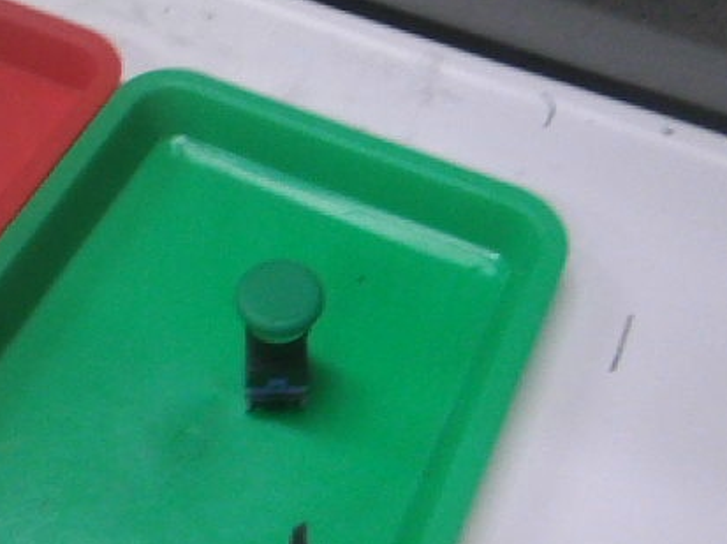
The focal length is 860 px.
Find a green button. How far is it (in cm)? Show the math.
Location: (280, 298)
Edges: (238, 301), (323, 301)
Apparent size = 323 - 238 = 85 px
Physical size ~ 3.5 cm
Distance = focal length * physical size / apparent size = 860 * 3.5 / 85 = 35.4 cm
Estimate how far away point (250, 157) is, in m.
0.50
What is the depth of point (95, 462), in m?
0.41
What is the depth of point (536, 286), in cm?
43.1
